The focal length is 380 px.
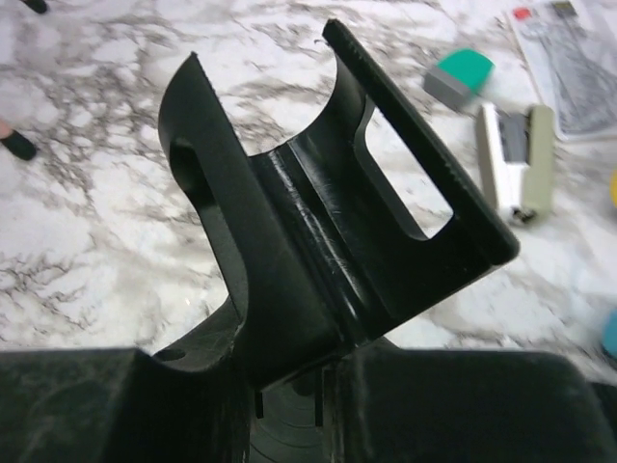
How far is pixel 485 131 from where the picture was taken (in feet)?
0.974

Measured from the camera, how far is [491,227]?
68 mm

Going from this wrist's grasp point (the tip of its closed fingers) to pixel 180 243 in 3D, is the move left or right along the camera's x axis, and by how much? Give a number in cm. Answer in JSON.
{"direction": "left", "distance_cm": 10.2}

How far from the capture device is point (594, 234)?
0.910ft

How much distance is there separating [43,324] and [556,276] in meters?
0.391

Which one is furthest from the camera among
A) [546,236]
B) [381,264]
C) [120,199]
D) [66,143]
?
[66,143]

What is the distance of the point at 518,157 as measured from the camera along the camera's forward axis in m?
0.283

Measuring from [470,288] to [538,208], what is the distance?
0.239ft

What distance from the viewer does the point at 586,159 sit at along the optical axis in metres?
0.304

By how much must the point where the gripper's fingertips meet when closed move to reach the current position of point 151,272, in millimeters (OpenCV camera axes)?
(-123, 11, 155)

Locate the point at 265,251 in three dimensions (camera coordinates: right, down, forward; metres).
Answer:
(-0.010, 0.004, 0.087)

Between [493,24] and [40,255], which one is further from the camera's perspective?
[493,24]

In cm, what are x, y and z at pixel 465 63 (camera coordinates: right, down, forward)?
(13.7, -15.3, 33.4)

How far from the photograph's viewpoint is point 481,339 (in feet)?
0.840

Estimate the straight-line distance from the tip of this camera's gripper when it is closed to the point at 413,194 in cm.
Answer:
18.9

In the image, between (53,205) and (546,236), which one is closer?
(546,236)

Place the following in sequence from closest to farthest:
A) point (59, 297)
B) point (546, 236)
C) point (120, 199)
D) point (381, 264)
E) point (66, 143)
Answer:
point (381, 264)
point (546, 236)
point (59, 297)
point (120, 199)
point (66, 143)

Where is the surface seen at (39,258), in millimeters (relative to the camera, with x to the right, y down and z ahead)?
(-234, 21, 321)

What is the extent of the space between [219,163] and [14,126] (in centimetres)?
42.9

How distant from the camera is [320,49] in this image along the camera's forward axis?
1.279 ft

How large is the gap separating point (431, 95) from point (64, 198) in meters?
0.352

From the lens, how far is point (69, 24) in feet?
1.496

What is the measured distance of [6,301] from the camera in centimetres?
30.8

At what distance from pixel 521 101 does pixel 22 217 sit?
18.24 inches

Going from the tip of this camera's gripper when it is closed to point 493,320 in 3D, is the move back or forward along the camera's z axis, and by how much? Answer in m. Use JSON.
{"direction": "forward", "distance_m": 0.111}

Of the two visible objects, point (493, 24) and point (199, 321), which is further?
point (493, 24)

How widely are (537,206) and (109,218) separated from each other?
344 millimetres
